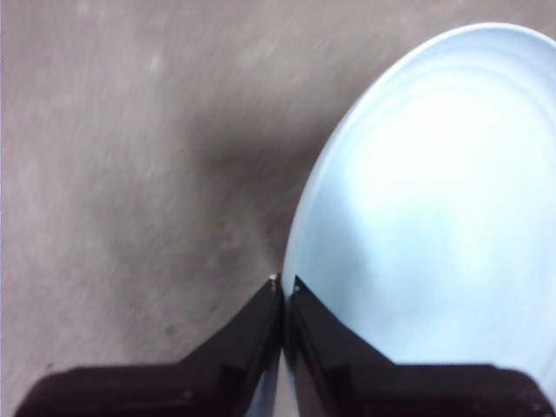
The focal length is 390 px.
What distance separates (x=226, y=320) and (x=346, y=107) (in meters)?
0.168

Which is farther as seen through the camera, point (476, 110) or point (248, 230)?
point (248, 230)

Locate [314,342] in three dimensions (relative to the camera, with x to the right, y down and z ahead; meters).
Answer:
(0.007, 0.029, 0.087)

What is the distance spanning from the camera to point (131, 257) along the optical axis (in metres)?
0.254

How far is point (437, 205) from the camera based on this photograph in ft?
0.577

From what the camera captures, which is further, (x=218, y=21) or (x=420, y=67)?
(x=218, y=21)

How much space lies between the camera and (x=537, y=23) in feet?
1.013

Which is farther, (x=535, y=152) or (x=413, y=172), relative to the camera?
(x=535, y=152)

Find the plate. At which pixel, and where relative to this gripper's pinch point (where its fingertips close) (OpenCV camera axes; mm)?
(434, 209), offset (67, -27, 43)

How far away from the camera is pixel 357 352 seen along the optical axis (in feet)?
0.272

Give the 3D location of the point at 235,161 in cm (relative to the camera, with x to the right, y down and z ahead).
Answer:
(-3.4, -3.3, 27.2)

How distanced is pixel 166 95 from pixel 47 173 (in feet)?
0.319

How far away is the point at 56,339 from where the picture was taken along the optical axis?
24.0 cm

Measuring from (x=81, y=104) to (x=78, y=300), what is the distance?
0.138 m

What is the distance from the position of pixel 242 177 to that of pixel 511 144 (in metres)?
0.158

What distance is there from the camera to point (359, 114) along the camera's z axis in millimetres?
148

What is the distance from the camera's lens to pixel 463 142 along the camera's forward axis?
0.177 m

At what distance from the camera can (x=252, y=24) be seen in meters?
0.306
